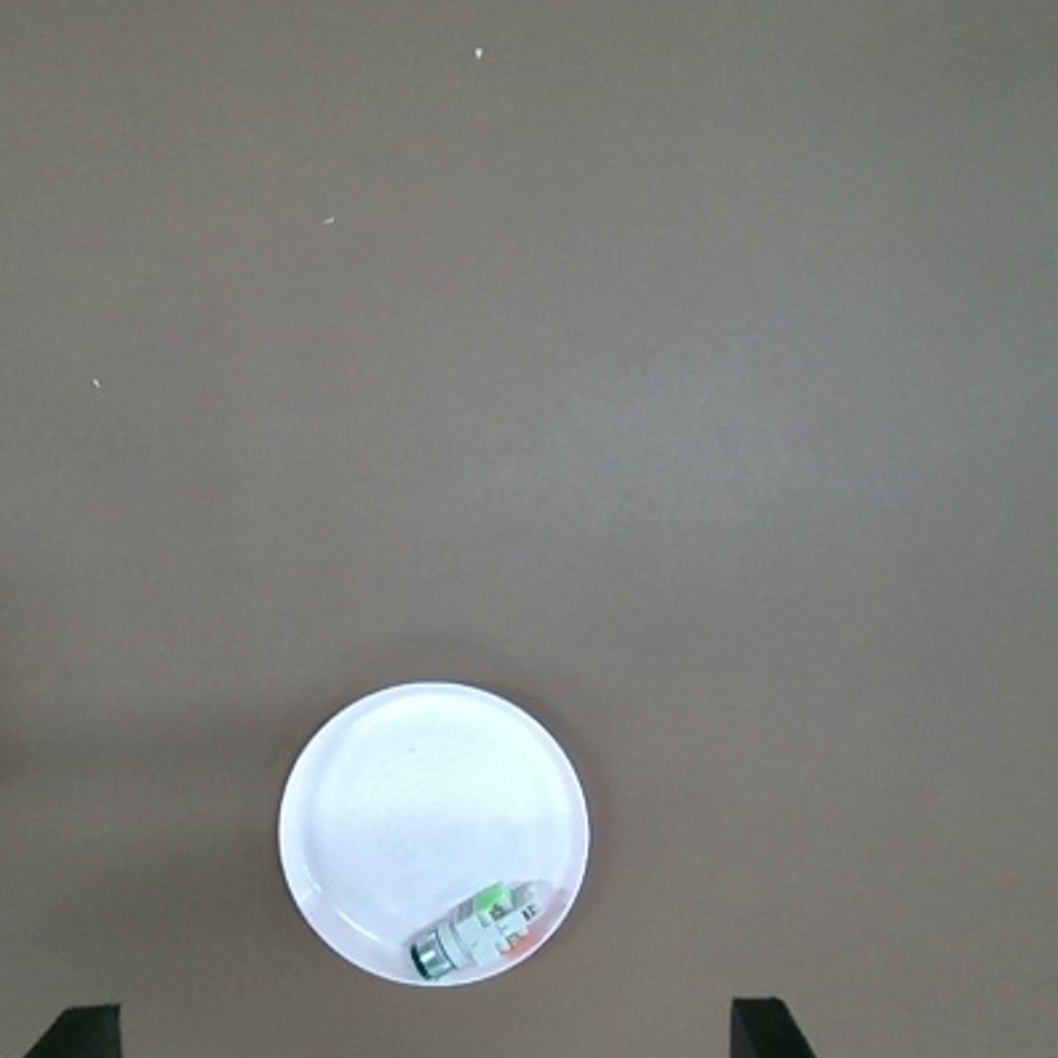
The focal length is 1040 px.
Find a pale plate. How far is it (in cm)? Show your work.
Pixel: (396, 776)
Endpoints: (279, 834), (589, 834)
Size in the image = 589 − 279 = 310 px
Real size ≈ 18.5 cm
Distance from the camera = focal length × real size ÷ size in the image = 1040 × 18.5 ÷ 310 = 62.1 cm
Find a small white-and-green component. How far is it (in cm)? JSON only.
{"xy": [484, 931], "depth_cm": 60.0}
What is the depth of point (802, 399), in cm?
60.8
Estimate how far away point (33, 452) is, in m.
0.616
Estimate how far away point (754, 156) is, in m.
0.597
